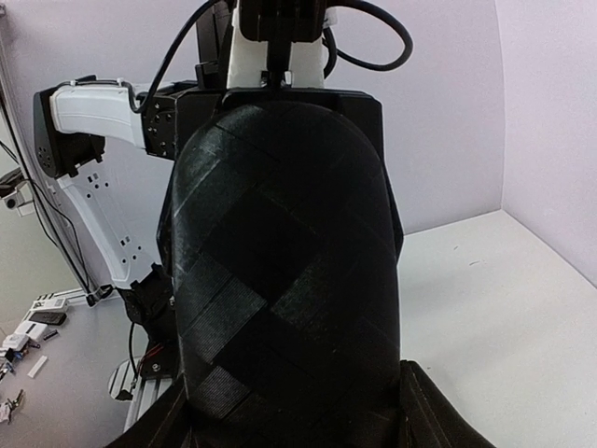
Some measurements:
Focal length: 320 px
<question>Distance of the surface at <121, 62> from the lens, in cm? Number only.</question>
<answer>49.4</answer>
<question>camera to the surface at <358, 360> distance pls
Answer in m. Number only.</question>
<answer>0.074</answer>
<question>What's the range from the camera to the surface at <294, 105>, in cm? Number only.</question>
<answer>8.1</answer>
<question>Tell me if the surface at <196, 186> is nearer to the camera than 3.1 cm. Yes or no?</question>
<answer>No</answer>
